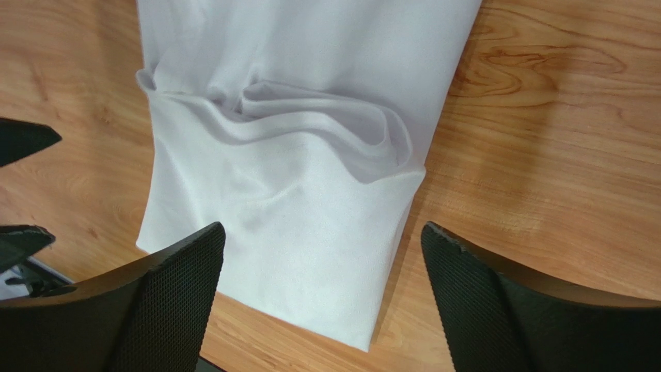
Prompt: Which side would I find the white cloth @ (295, 87) on relative to my fingers, left or right? Answer in a sentence.
Response: The lateral correction needed for the white cloth @ (295, 87) is to the left.

Prompt: How much more forward travel do the fingers need to be level with the white cloth @ (295, 87)? A rough figure will do. Answer in a sentence.
Response: In the gripper's forward direction, the gap from the tips to the white cloth @ (295, 87) measures 9 cm.

